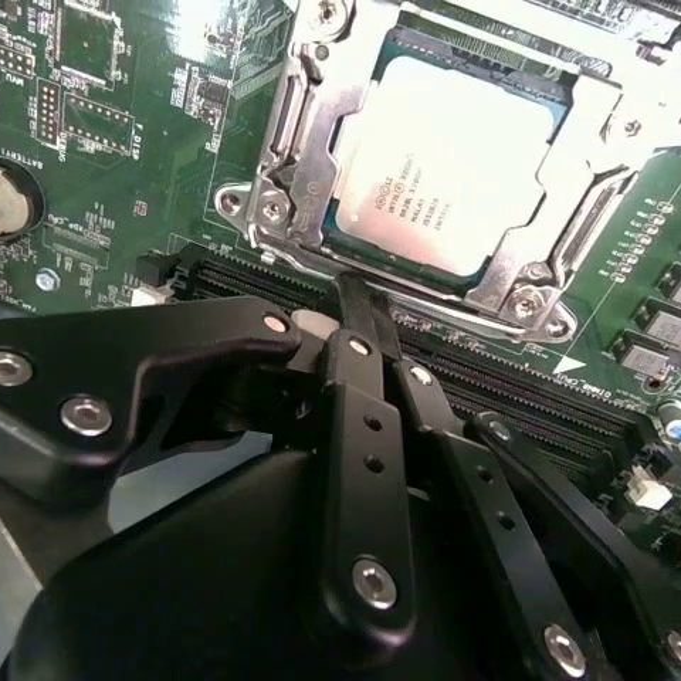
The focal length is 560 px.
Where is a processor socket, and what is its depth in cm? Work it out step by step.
Pixel: (426, 166)
Endpoints: (281, 78), (609, 217)
Span in the image = √((609 − 281)² + (217 − 78)²) = 356 px
True span ≈ 8.3 cm
Depth = focal length × true span ÷ span in the image = 560 × 8.3 ÷ 356 = 13.1 cm
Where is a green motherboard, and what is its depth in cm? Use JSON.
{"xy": [134, 105], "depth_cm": 14.6}
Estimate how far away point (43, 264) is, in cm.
17.8
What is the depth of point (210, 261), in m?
0.159
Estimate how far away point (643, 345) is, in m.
0.145
